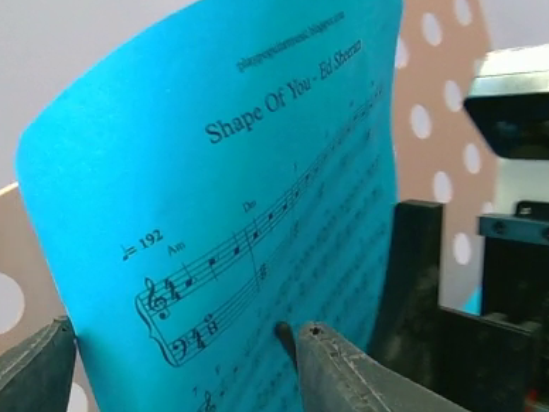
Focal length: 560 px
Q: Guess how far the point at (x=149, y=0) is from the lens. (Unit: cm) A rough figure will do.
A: About 69cm from the camera.
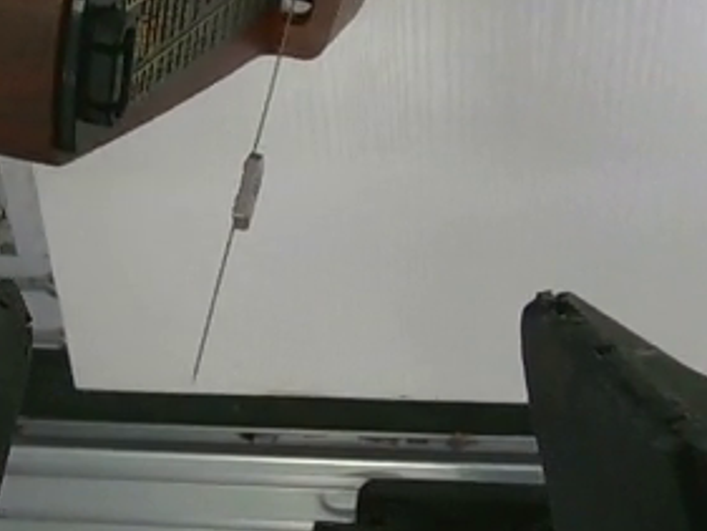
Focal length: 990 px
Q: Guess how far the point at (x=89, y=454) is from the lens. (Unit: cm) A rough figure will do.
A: About 47cm from the camera.
